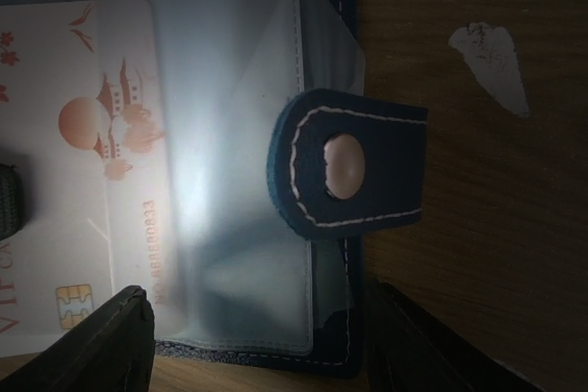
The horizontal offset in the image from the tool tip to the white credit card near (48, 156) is 0.05 metres to the left.
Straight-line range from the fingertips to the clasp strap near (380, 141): 0.05 metres.
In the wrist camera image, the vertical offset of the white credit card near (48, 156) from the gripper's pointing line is 0.03 metres up.
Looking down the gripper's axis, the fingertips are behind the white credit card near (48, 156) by 0.02 metres.
